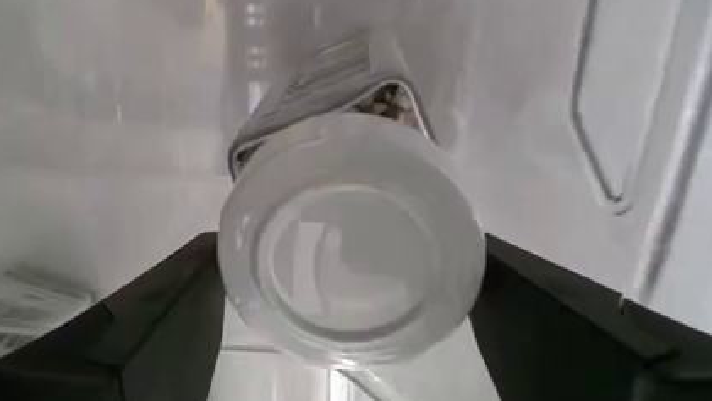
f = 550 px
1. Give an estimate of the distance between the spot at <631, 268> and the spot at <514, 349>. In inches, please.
6.2 inches
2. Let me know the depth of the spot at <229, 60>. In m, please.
0.189 metres
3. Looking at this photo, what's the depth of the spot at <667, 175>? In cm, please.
20.7 centimetres
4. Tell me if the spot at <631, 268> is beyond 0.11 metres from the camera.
Yes
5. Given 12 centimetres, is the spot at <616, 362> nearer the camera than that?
Yes
